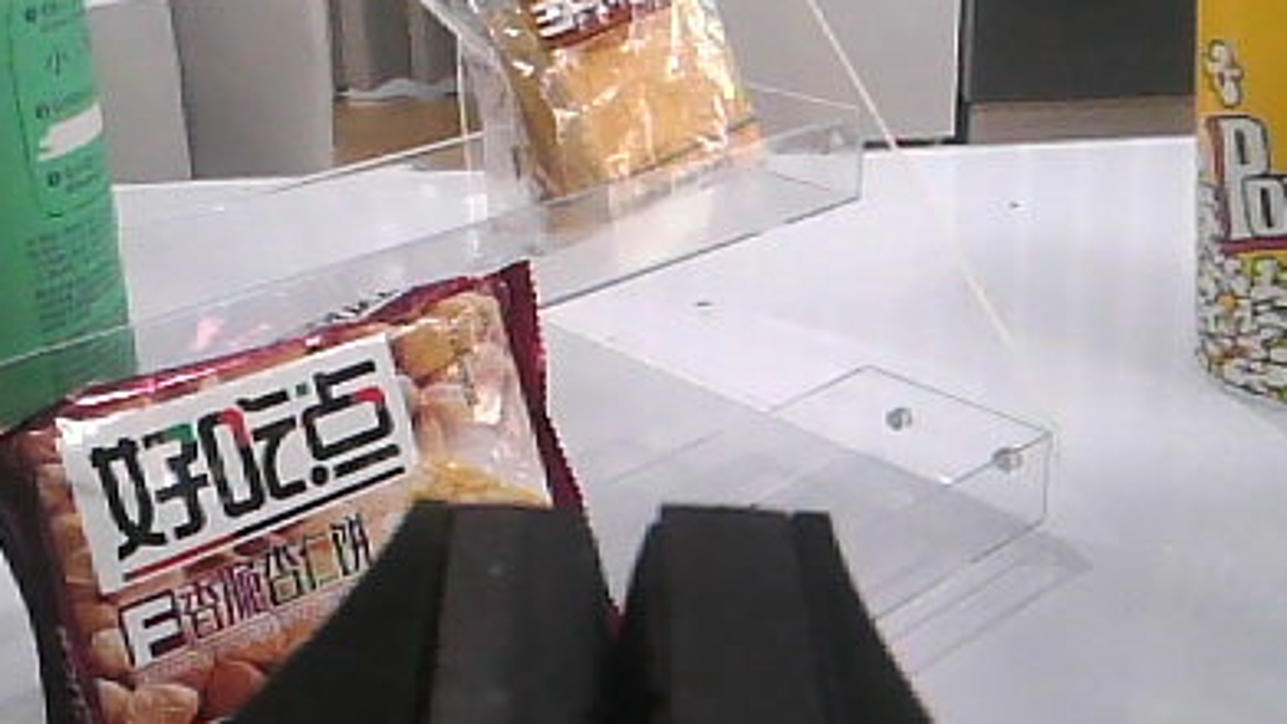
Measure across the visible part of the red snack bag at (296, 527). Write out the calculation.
Physical size ≈ 13.4 cm
Opposite edges: (30, 617), (554, 441)
Size in pixels = √((554 - 30)² + (617 - 441)²) = 553 px
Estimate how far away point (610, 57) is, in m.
0.492
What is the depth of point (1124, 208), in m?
0.821
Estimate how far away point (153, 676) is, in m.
0.343
